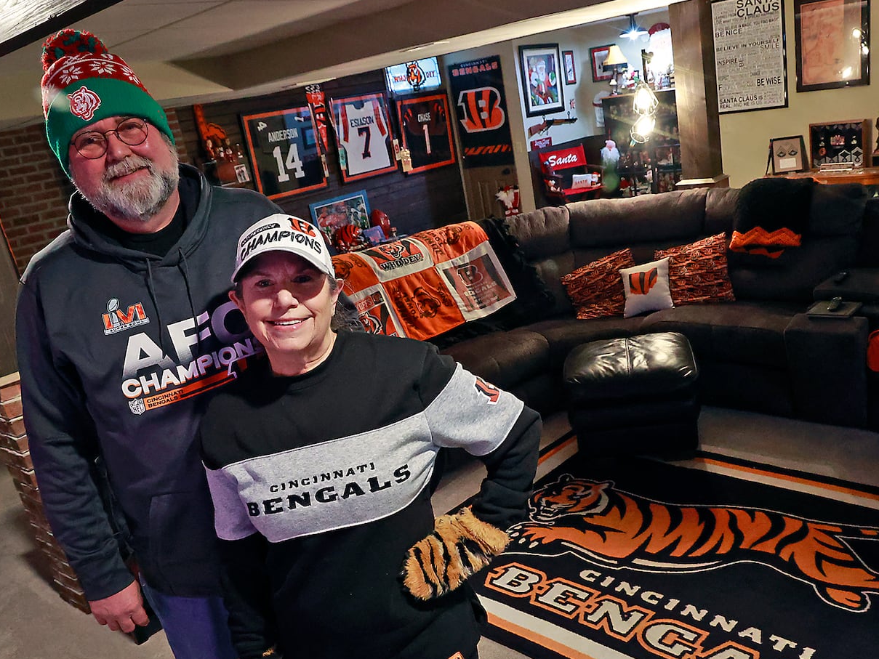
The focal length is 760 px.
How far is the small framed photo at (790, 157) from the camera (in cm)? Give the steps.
Endpoints: (787, 136), (787, 173)
Real size ≈ 28.1 cm
Size in pixels = 173 - 136 = 37 px
Depth = focal length · real size / size in pixels = 760 · 28.1 / 37 = 577.2 cm
